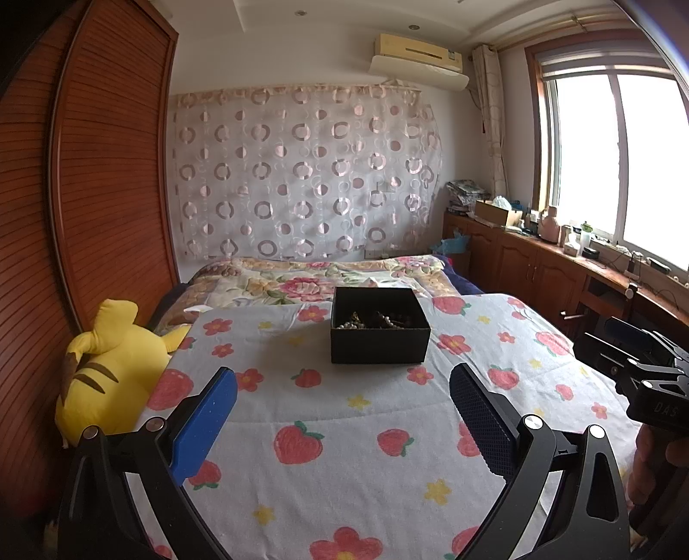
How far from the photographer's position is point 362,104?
175.1 centimetres

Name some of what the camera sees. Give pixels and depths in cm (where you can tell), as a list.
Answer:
- black open box (379,340): 32.6 cm
- yellow plush toy (107,379)
- strawberry-print cloth (353,452): 22.2 cm
- wooden wardrobe (86,194)
- floral quilt (318,280): 131.1 cm

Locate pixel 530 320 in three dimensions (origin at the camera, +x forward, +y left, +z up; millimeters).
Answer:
(437, -376, -55)

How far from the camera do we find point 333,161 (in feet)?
6.32

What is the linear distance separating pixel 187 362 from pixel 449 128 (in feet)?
8.39

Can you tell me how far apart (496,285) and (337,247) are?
1313 mm

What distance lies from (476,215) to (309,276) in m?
1.42

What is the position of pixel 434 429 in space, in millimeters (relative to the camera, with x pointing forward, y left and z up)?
(242, -95, -144)

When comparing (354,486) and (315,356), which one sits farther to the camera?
(315,356)

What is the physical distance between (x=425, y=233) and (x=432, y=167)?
0.60 metres

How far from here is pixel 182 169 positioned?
1.70m

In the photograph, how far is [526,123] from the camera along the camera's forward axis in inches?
55.84

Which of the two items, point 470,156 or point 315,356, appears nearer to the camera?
point 315,356

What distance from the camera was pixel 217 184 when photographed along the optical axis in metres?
1.82

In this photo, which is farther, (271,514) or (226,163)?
(226,163)

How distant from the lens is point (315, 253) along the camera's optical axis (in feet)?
7.28

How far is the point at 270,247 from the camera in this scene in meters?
2.12

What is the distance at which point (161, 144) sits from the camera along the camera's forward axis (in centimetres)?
87.3
